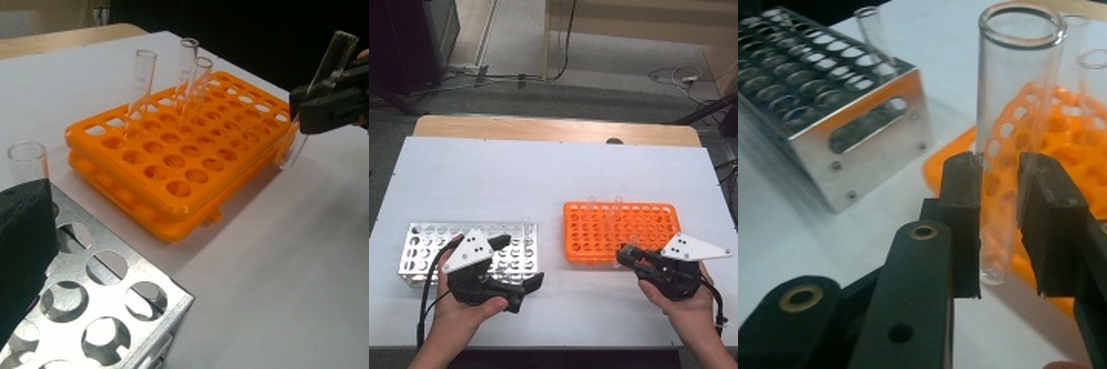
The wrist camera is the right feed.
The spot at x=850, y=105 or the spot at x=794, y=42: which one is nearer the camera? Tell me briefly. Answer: Looks like the spot at x=850, y=105.
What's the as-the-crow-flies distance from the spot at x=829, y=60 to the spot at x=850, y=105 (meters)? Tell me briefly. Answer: I'd say 0.072 metres.
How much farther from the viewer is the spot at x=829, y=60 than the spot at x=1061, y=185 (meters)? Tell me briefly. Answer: 0.196 metres.
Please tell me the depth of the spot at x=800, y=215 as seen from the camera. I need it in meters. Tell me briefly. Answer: Close to 0.271 metres.
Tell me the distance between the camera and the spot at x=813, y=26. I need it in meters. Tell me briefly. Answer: Looks like 0.331 metres.
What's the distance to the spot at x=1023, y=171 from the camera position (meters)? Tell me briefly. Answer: It's about 0.079 metres away.
